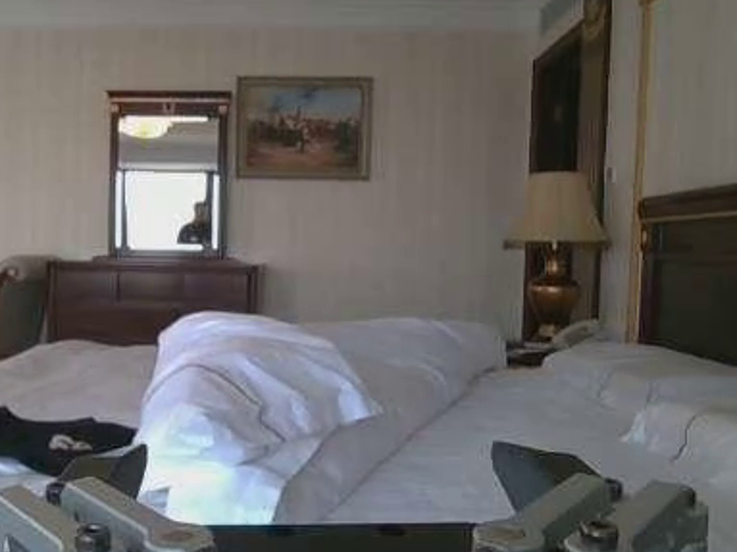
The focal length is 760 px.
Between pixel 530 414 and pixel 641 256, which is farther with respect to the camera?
pixel 641 256

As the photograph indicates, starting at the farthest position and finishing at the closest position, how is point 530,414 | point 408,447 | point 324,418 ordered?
1. point 530,414
2. point 408,447
3. point 324,418

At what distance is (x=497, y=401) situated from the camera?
203.3 cm

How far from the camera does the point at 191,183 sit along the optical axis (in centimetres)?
425.0

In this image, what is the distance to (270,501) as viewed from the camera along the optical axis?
90.3 cm

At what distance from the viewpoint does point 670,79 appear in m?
2.71

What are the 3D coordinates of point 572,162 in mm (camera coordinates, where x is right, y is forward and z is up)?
(1022, 4011, 577)

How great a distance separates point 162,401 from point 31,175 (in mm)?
3701

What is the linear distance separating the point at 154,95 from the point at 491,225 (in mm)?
2038

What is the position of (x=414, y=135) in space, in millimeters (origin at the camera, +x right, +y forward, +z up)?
(248, 4362, 793)

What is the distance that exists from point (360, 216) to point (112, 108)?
153.4 cm

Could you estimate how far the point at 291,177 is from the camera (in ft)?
14.17

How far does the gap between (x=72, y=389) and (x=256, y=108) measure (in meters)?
2.83

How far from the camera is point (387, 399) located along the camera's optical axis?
1474mm

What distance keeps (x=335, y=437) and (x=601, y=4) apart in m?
2.75

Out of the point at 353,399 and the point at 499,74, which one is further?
the point at 499,74

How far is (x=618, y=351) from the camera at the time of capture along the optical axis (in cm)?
240.9

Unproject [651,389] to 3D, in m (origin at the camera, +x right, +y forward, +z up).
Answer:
(0.662, 1.880, -0.270)

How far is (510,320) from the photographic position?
443.2 centimetres

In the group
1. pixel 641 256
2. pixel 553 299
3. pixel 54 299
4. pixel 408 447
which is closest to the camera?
pixel 408 447

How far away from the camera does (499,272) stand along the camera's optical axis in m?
4.42

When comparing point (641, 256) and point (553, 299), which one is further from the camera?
point (553, 299)

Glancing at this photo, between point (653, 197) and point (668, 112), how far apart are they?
29.9 centimetres
